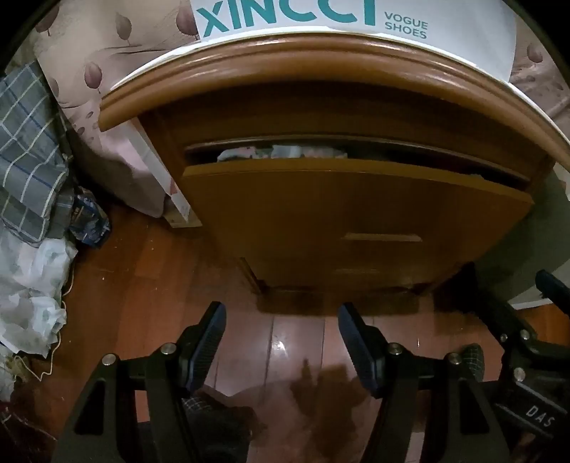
Estimate the true distance between point [278, 361] and the ajar drawer at pixel [356, 214]. [inches] A rough figure will do. Tell me briefly.
=> That's roughly 14 inches.
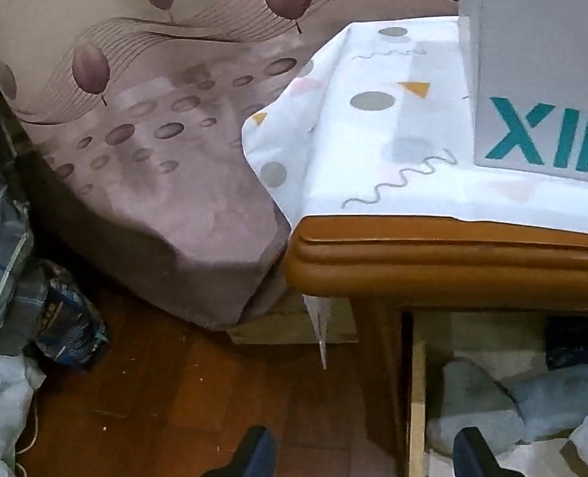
Estimate the true distance between the open drawer at pixel [413, 430] and the bedspread at pixel [178, 78]. [inches] A rough figure will do. Tell me briefly.
=> That's roughly 20 inches.
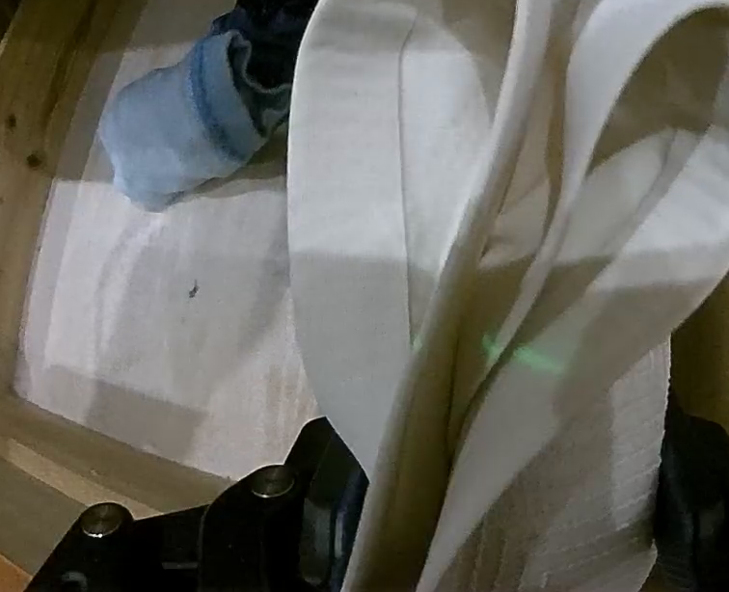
Estimate the true distance between point [212, 336] and point [55, 430]. [inches] A rough figure will do. Tell me briefly.
=> That's roughly 4 inches.
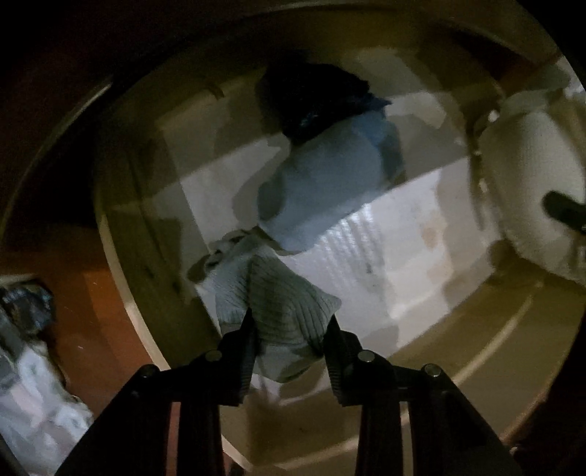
Estimate the true distance between the grey ribbed underwear at pixel [278, 311] and point [397, 96]. [inches] A rough figure will do. Tell me briefly.
=> That's roughly 9 inches.
